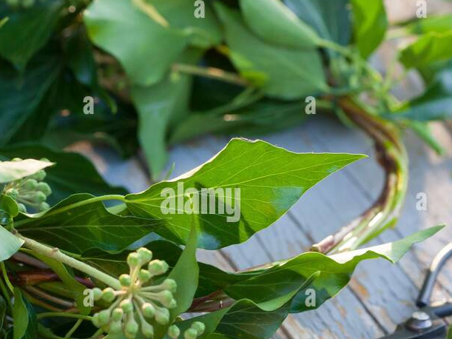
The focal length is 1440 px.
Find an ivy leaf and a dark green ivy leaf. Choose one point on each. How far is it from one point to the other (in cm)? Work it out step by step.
Ivy leaf: pixel (303, 274), depth ≈ 60.5 cm
Dark green ivy leaf: pixel (234, 178), depth ≈ 58.9 cm
Gap across the image ≈ 4.9 cm
Depth gap = 60.5 − 58.9 = 1.6 cm
Total distance = √(gap across the image² + depth gap²) = √(4.9² + 1.6²) = 5.2 cm
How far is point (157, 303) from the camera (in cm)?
57.5
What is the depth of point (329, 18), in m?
0.763
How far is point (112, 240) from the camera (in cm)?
60.3
